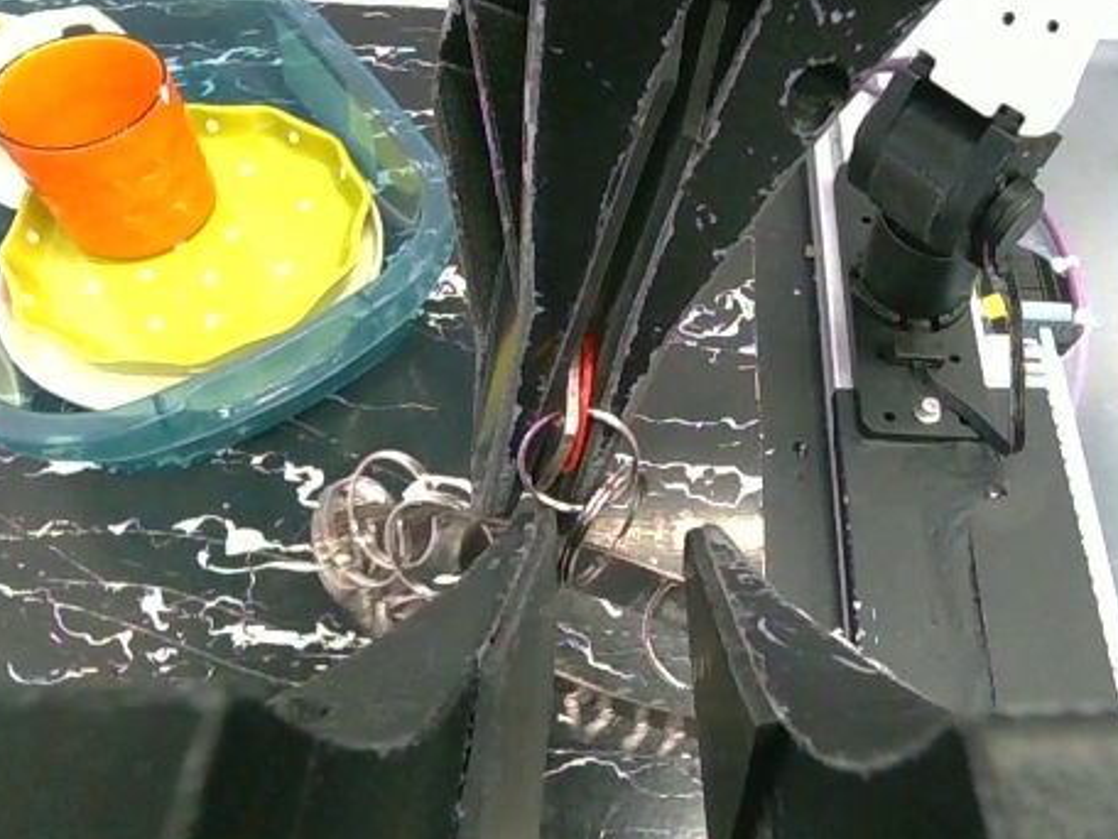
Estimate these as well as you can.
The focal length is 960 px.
the orange cup @ (84, 111) span across (centimetres):
8.2
